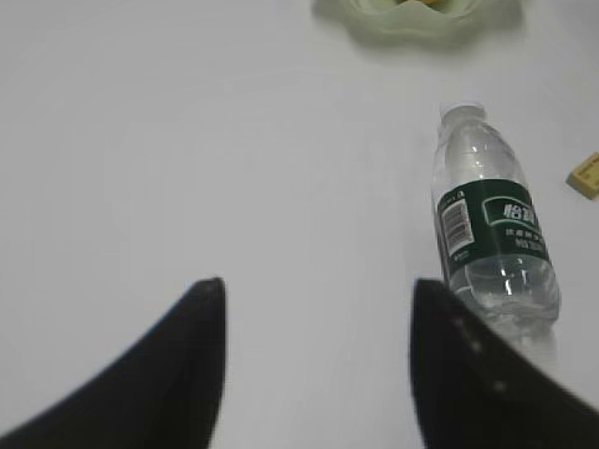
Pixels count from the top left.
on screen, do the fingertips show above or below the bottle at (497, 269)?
In the picture, the fingertips are below the bottle at (497, 269).

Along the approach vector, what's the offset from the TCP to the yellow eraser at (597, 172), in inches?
Looks like 12.2 in.

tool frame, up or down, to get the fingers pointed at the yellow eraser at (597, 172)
In the tool frame, pointing straight at the yellow eraser at (597, 172) requires the gripper to move down.

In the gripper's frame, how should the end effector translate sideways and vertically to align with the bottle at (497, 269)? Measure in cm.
The alignment correction needed for the bottle at (497, 269) in the gripper's frame is 10.5 cm to the right and 10.4 cm down.

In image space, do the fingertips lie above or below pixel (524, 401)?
In the image, the fingertips are above pixel (524, 401).

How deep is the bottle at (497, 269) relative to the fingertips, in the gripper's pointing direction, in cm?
20.0 cm forward.

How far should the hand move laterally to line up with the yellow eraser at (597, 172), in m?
Roughly 0.205 m to the right for the yellow eraser at (597, 172).

